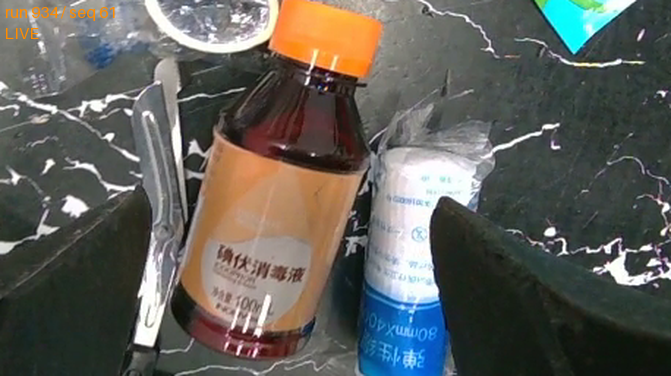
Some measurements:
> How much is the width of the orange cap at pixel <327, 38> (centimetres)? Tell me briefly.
Around 1.5 centimeters, I'd say.
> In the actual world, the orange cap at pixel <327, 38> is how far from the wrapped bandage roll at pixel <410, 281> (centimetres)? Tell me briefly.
approx 8.3 centimeters
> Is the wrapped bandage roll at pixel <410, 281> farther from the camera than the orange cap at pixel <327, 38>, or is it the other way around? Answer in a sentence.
The more distant is the wrapped bandage roll.
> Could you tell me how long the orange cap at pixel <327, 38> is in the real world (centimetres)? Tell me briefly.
About 2.7 centimeters, I think.
